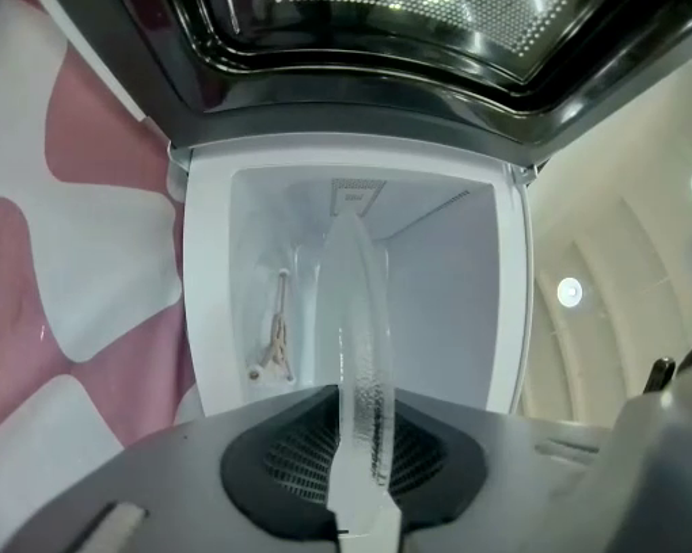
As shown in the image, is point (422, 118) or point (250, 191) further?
point (250, 191)

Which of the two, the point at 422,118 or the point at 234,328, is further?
the point at 234,328

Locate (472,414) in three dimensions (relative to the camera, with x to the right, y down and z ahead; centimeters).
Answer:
(5.2, 5.6, 6.5)

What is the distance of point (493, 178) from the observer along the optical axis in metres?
0.12

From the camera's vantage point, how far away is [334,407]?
0.299ft

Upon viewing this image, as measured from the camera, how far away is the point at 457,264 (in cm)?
17.0

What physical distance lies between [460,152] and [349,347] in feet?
0.46

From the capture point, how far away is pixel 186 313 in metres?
0.11

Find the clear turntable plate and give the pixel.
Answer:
[358,353]

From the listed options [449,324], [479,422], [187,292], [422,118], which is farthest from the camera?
[449,324]

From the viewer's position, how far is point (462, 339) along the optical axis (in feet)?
0.53

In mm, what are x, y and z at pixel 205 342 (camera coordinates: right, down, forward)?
(-86, 39, 108)

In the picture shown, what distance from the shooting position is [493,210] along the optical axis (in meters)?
0.12

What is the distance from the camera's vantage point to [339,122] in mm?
91

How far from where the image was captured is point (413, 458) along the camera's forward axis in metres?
0.06

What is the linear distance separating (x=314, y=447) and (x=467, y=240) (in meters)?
0.18

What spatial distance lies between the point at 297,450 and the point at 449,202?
0.21 m

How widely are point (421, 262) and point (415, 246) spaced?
0.083 feet
